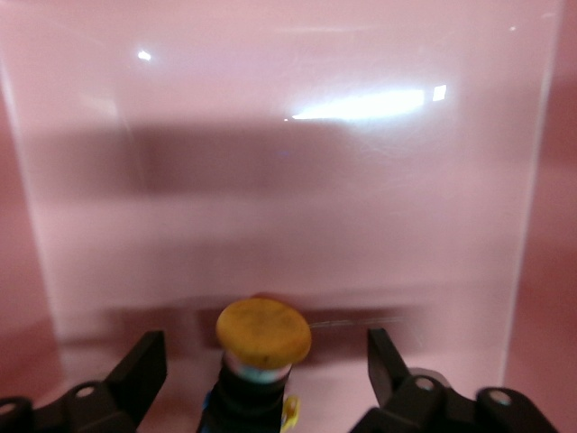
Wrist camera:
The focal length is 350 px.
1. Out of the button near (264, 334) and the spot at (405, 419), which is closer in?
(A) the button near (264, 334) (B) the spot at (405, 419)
(B) the spot at (405, 419)
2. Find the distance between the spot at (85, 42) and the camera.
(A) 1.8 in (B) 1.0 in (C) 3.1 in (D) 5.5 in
(D) 5.5 in
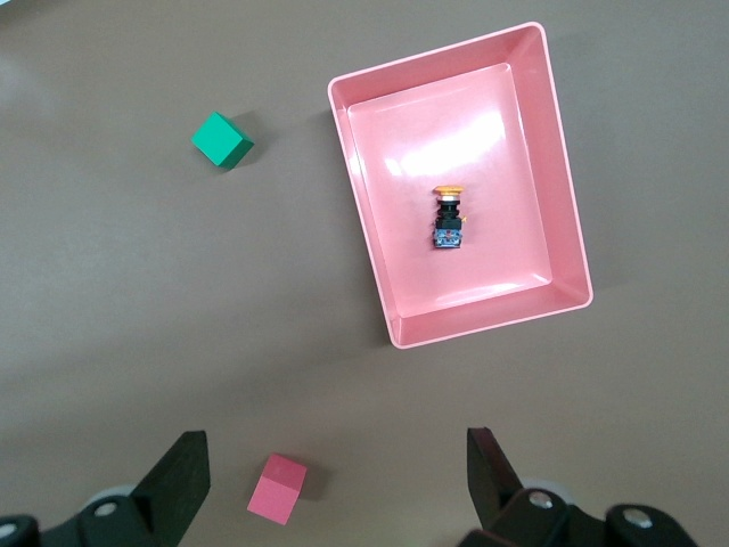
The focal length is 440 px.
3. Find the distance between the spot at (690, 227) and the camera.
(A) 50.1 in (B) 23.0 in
(B) 23.0 in
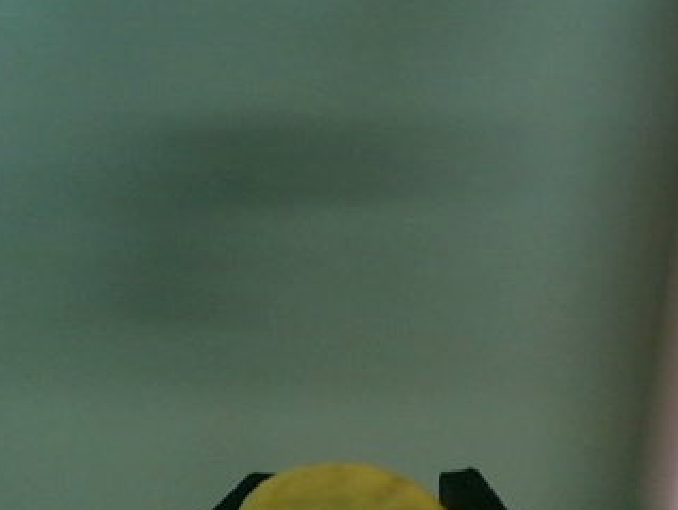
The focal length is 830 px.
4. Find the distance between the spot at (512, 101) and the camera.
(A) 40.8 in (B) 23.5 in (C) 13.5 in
(C) 13.5 in
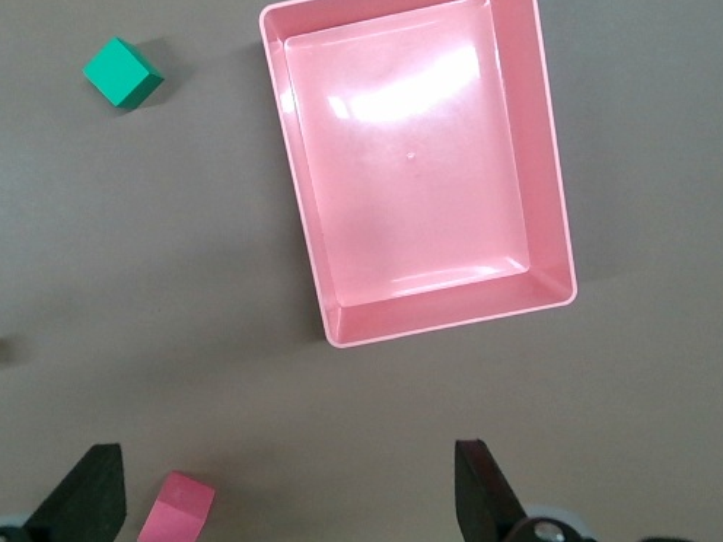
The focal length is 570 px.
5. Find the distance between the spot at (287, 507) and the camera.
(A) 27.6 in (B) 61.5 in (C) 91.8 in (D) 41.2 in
(A) 27.6 in
